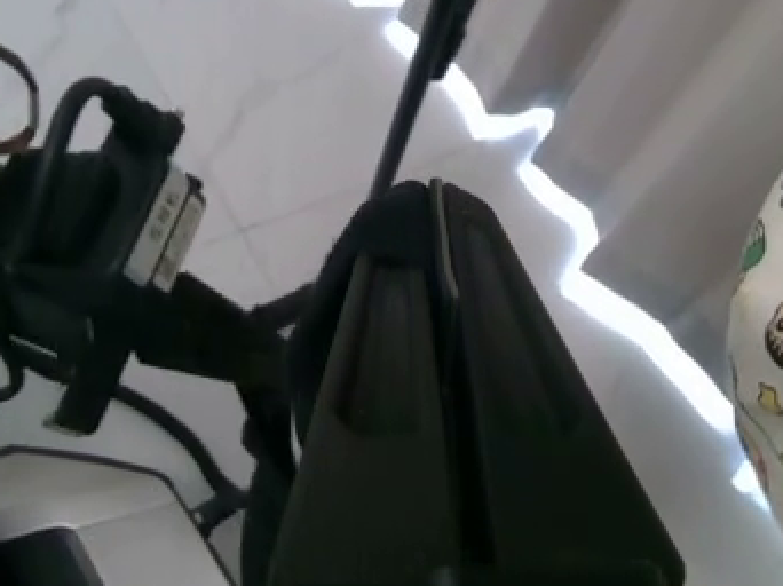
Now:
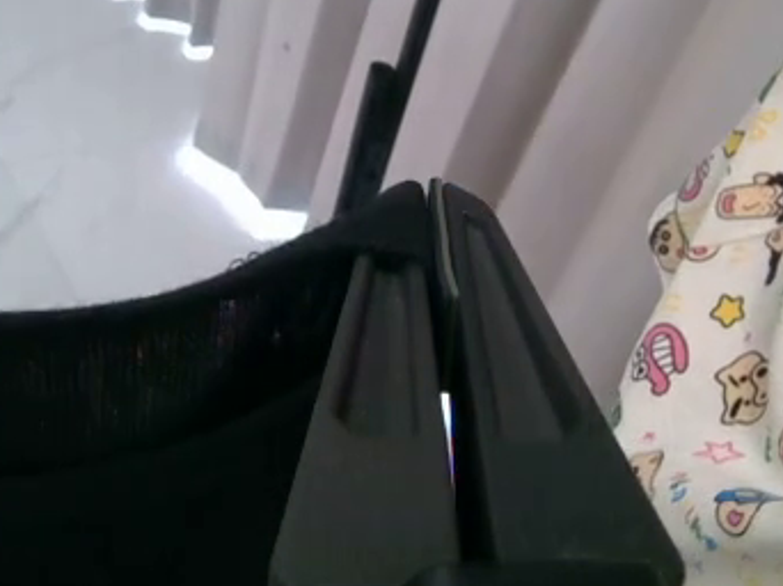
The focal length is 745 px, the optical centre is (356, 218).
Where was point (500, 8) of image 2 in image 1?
out of view
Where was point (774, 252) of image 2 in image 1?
out of view
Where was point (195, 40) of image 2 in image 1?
out of view
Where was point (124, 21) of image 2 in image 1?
out of view
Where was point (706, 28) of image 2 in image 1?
out of view
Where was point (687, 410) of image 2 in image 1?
out of view
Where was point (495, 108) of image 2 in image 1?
out of view
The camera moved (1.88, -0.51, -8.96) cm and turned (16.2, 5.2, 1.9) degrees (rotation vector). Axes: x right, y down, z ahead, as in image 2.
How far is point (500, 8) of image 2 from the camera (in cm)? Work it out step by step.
In image 1: out of view, so can't triangulate
Depth by eye: about 110.3 cm
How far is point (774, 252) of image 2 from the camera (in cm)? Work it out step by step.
In image 1: out of view, so can't triangulate
Depth by eye: about 50.0 cm
